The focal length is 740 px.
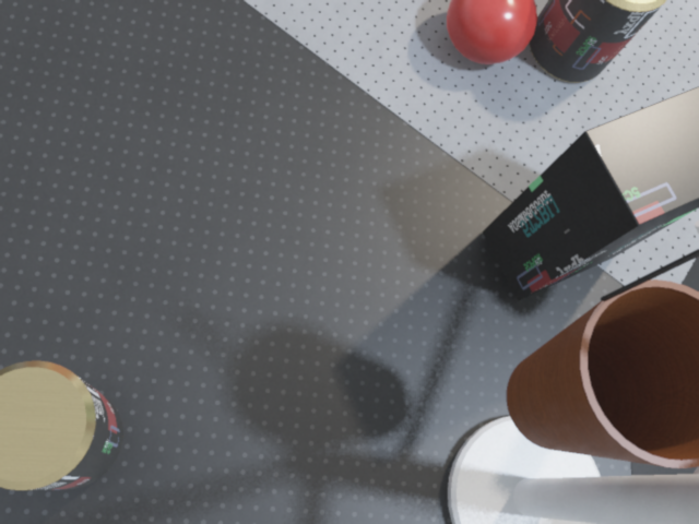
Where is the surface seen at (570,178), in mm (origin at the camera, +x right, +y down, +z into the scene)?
(135, -51, 449)

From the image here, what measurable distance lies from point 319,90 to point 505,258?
0.663ft

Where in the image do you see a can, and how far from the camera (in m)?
(54,429), 0.380 m

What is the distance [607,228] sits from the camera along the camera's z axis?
43.3 centimetres

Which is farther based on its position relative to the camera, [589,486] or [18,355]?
[18,355]

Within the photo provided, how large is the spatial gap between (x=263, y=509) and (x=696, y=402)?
0.294 m

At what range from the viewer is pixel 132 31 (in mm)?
588

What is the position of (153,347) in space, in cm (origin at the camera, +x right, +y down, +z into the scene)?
(-13.8, 6.1, 51.9)

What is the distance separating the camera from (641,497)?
358 millimetres

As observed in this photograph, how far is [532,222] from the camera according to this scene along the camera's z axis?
1.670 ft

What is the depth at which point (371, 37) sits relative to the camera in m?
0.621

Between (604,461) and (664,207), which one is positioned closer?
(664,207)

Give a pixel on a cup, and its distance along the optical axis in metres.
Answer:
[624,380], 0.377 metres

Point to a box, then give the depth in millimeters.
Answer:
(602, 195), 427 millimeters

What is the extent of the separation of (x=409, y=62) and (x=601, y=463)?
0.354m

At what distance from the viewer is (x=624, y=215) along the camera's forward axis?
1.362 ft

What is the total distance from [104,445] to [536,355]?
0.251 meters

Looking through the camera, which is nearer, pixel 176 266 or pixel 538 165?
pixel 176 266

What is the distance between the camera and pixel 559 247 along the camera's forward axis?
0.489 metres

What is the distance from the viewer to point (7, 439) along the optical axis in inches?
14.75
